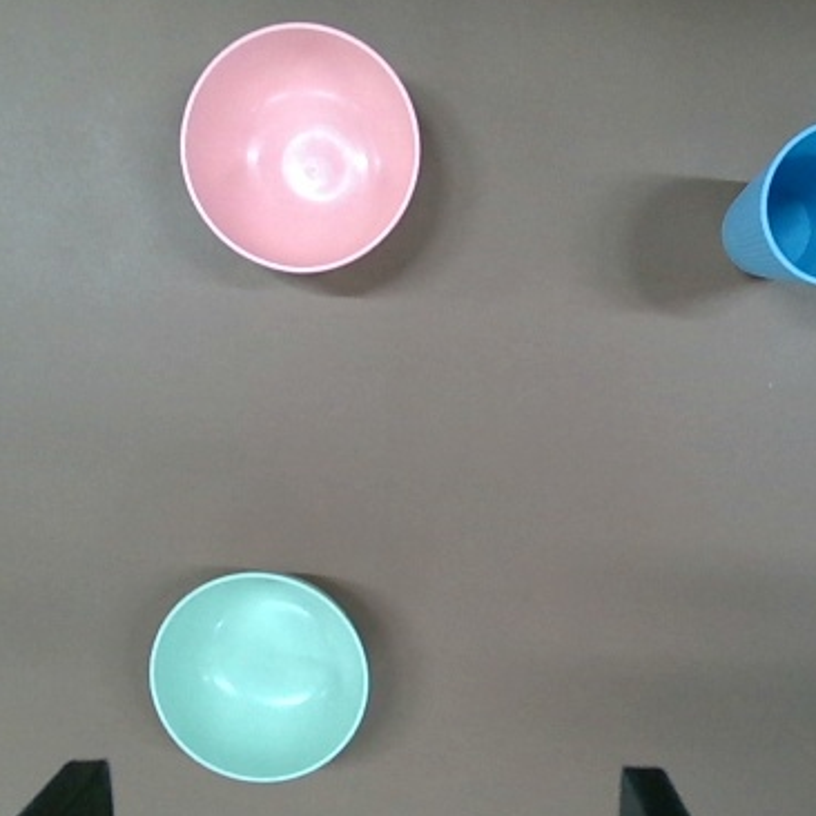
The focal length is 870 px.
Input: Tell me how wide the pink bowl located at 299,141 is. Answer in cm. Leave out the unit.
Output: 13.4
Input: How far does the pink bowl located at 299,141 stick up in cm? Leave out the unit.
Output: 4.4
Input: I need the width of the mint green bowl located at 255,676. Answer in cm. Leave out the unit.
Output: 13.7
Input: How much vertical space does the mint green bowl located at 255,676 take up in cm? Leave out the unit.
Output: 4.0
